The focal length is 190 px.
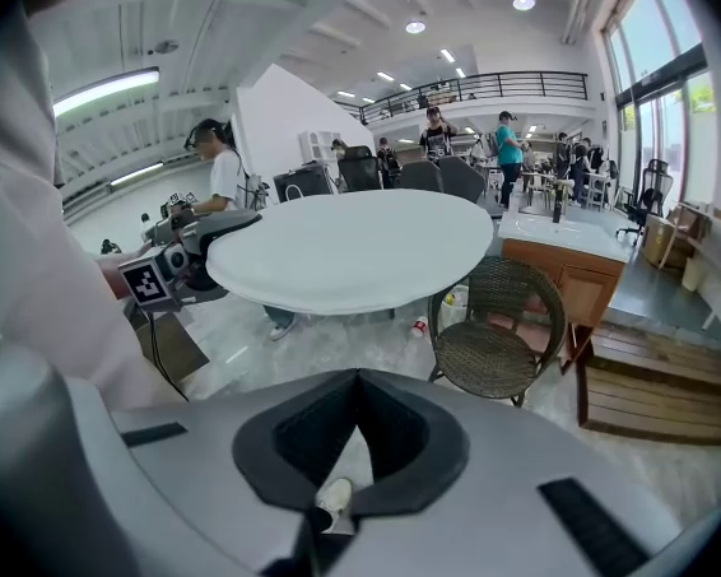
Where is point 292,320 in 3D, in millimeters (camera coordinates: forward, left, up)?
(1723, 628, -297)

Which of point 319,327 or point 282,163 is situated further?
point 282,163

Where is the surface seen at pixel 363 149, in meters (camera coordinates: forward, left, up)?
(2.032, -0.036, 1.696)

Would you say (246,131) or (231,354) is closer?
(231,354)

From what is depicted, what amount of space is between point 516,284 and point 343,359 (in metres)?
1.10

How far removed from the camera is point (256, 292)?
116mm

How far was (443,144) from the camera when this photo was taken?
208.3cm

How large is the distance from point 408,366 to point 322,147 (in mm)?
4307

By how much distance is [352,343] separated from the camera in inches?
54.78

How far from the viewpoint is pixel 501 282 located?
74.6 cm

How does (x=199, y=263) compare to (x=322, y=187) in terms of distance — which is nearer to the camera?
(x=199, y=263)

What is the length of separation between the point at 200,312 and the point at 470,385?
284.3 centimetres

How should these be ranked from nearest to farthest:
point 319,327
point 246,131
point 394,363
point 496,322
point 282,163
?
1. point 496,322
2. point 394,363
3. point 319,327
4. point 246,131
5. point 282,163

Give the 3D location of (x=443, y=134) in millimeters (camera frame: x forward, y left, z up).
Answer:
(2036, -1131, 2075)

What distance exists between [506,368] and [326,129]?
4947mm

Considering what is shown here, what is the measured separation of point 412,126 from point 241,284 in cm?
717.9

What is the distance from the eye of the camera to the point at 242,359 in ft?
4.49

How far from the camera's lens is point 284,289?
110 millimetres

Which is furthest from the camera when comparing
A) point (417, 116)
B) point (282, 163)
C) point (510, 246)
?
point (417, 116)

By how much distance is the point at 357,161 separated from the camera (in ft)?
6.72

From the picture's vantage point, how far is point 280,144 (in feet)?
9.05

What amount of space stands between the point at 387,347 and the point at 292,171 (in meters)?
2.53

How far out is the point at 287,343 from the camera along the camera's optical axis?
1.48 metres
